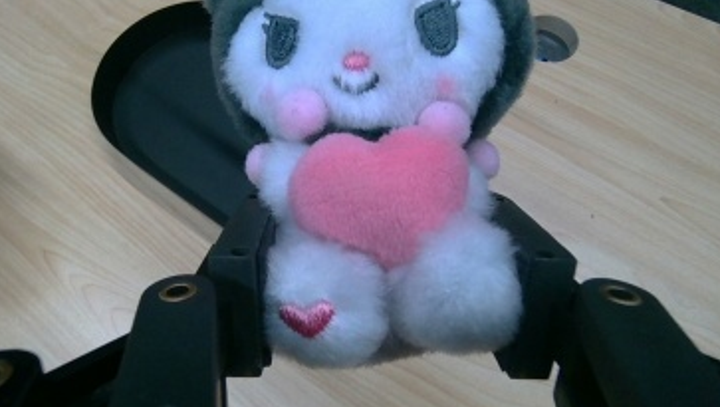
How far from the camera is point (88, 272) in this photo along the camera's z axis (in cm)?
30.4

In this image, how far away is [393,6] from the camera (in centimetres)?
8.4

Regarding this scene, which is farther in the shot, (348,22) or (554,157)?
(554,157)

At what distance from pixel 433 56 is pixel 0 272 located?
366 millimetres

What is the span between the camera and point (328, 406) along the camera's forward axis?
272 millimetres

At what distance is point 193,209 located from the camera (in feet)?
1.049

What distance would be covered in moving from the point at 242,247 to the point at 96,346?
0.917ft

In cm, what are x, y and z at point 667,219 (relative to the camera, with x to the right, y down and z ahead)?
(21.6, 1.1, 31.4)

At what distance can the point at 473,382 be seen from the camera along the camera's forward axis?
0.277 m

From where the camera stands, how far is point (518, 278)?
7.9 centimetres

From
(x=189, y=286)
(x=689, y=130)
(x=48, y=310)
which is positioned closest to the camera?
(x=189, y=286)

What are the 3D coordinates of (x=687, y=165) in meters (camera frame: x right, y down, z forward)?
(0.240, -0.028, 0.329)

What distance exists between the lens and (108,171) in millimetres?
332

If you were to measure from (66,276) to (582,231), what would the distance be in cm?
37.3

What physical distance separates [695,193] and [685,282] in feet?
0.225

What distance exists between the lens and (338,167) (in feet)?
0.254

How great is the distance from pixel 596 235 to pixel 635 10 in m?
0.211

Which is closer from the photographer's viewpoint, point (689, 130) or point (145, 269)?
point (145, 269)

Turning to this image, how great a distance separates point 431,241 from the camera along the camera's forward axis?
7.7 centimetres

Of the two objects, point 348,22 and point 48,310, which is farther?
point 48,310

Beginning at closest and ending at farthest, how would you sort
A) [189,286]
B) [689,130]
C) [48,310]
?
[189,286] → [48,310] → [689,130]

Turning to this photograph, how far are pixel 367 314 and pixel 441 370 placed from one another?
0.227m

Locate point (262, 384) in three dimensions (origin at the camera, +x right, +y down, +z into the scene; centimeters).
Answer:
(-6.3, 11.8, 27.7)
